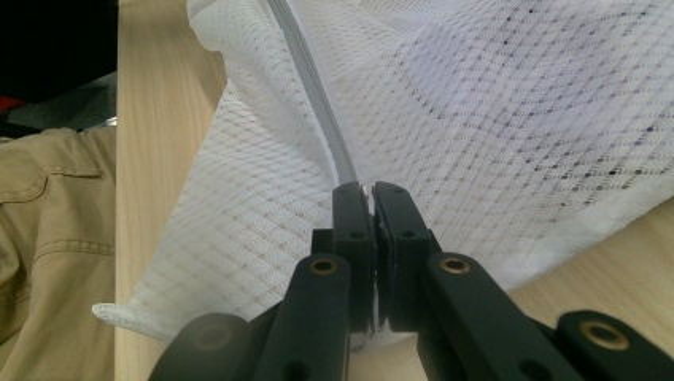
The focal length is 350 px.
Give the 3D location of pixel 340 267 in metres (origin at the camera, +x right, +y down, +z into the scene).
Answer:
(0.001, 0.016, 0.071)

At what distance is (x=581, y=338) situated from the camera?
0.177 feet

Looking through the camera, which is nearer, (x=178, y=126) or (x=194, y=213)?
(x=194, y=213)

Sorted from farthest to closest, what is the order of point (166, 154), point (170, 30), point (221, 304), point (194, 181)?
1. point (170, 30)
2. point (166, 154)
3. point (194, 181)
4. point (221, 304)

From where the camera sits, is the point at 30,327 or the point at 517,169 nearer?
the point at 517,169

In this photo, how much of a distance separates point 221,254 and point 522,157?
155mm

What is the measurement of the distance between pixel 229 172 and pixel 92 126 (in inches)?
55.97

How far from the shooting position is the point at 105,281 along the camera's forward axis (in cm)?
25.4

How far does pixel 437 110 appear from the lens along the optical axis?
0.621ft

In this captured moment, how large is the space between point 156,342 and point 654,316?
0.693 ft

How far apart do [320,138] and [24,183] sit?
284mm

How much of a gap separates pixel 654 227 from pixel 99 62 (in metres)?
1.377

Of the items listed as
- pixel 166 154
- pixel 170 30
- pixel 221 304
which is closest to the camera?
pixel 221 304

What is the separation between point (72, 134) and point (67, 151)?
36 mm

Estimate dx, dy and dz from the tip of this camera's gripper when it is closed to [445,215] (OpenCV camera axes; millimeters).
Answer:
(43, 5, 50)

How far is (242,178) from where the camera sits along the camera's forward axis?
19.1cm

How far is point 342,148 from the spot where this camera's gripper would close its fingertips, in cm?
4.8

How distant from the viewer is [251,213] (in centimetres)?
17.9

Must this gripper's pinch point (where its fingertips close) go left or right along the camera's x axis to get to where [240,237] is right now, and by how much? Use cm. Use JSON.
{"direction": "left", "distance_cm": 5.7}

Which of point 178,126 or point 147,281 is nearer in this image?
point 147,281

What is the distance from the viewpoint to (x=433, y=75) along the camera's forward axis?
199 millimetres

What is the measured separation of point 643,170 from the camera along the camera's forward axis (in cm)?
13.9

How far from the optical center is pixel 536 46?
177 millimetres

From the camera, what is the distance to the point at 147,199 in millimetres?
209

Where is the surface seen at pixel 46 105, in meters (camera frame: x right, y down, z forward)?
(-1.196, -0.349, 1.416)

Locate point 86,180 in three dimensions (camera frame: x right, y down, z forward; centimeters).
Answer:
(-21.7, -0.9, 29.8)

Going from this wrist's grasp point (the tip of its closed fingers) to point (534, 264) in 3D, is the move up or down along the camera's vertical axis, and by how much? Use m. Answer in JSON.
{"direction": "down", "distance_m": 0.022}
